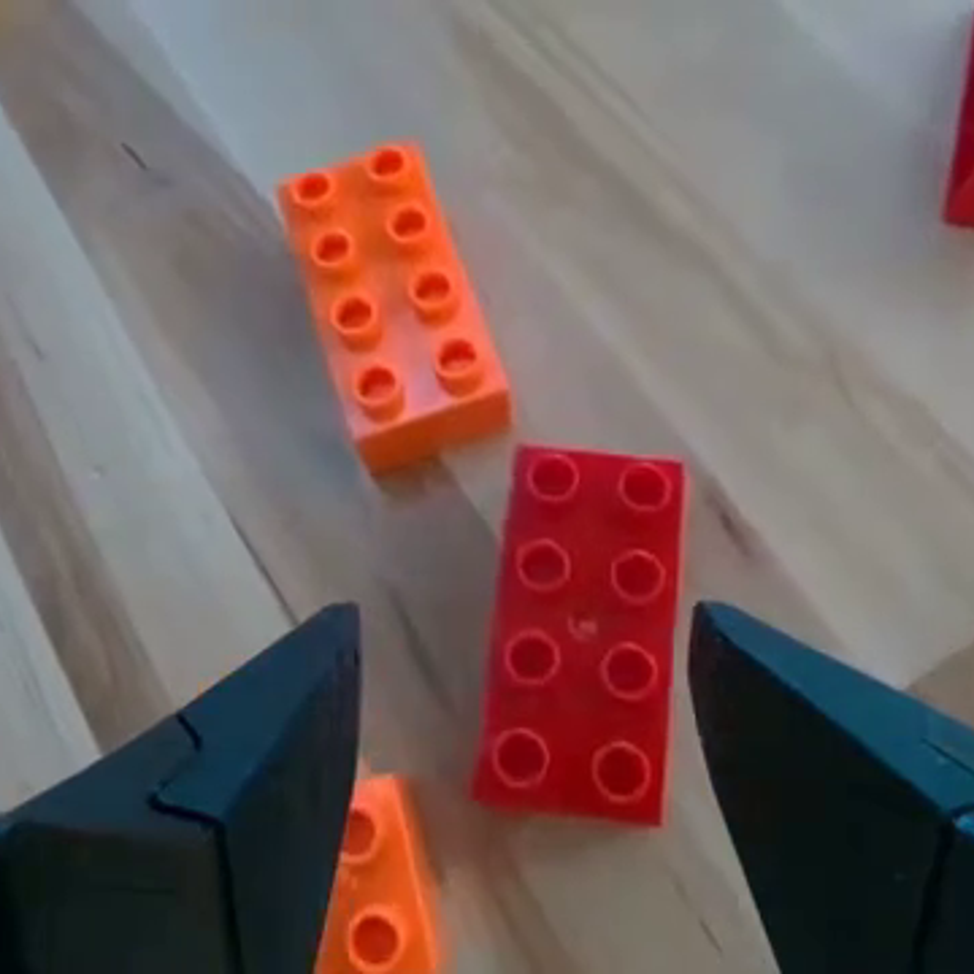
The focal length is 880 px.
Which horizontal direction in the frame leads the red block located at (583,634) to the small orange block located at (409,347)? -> Left.
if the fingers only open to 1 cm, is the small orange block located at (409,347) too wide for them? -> Yes.
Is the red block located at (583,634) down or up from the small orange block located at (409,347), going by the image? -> Down.
